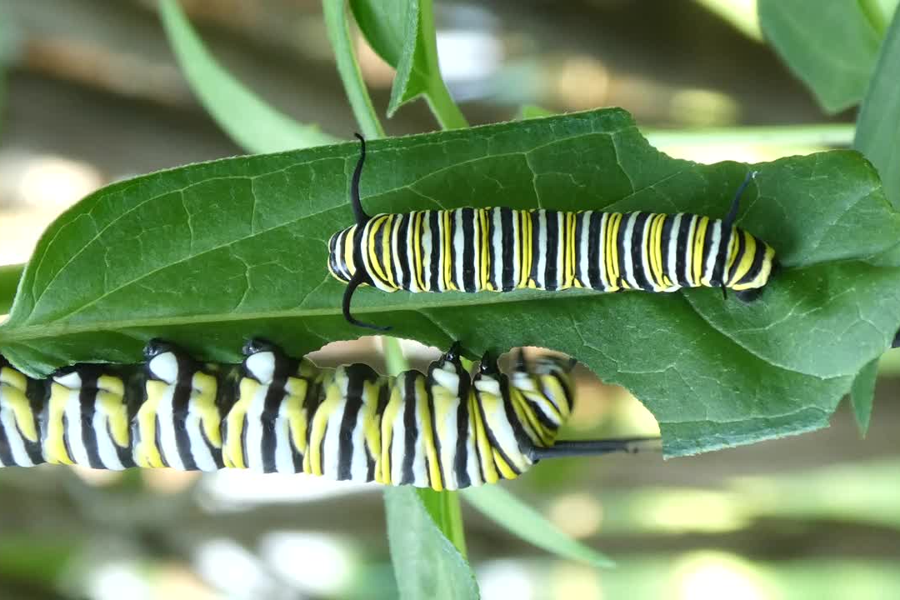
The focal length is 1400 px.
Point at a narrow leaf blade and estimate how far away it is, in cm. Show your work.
Pixel: (531, 525)
Edge pixels: (465, 490), (612, 567)
Size in the image = √((612 − 465)² + (567 − 490)²) = 166 px
Actual size ≈ 1.3 cm
Distance = focal length × actual size / size in the image = 1400 × 1.3 / 166 = 11.0 cm
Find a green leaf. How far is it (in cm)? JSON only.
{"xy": [571, 162], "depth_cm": 8.3}
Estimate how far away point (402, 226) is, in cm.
8.6
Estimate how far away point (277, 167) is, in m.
0.083
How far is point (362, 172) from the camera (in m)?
0.084
